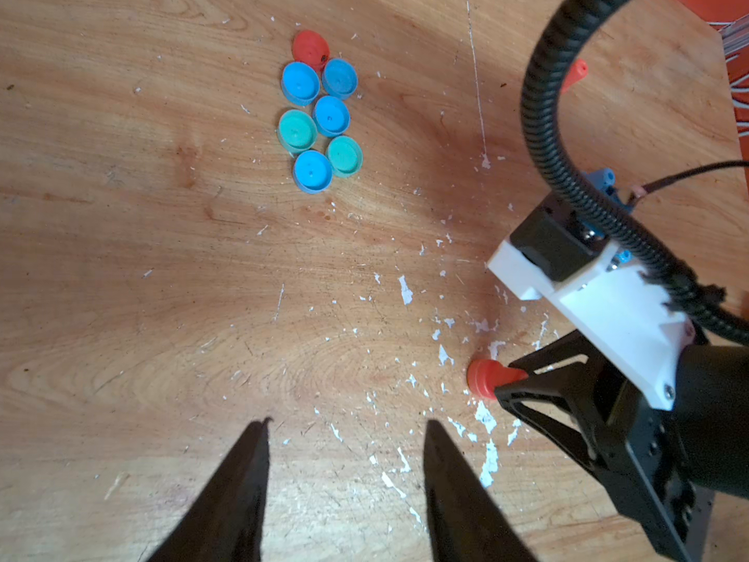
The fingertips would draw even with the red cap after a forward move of 8.7 inches.
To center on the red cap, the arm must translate left.
